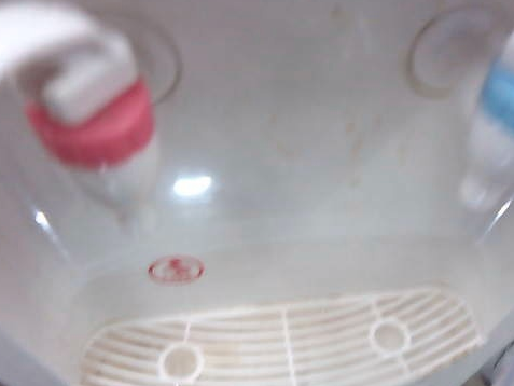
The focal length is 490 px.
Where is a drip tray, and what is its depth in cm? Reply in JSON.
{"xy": [331, 354], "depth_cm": 28.3}
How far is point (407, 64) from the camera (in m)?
0.158
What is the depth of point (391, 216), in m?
0.232
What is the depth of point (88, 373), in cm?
26.6
